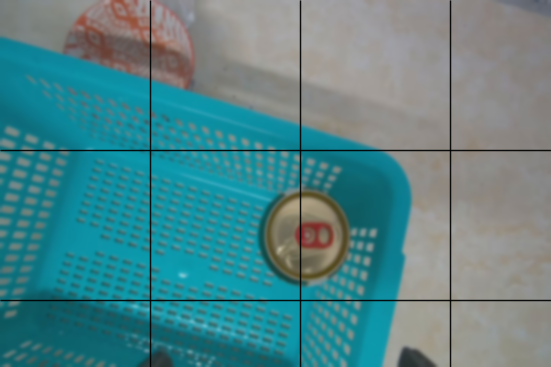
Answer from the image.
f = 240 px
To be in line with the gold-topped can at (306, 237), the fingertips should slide 1.2 cm right.
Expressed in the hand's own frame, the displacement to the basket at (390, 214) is 7.3 cm right, 1.3 cm up and 9.2 cm forward.
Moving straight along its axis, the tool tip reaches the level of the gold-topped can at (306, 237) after 7.0 cm.
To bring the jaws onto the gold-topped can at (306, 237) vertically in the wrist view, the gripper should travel 0.8 cm up.
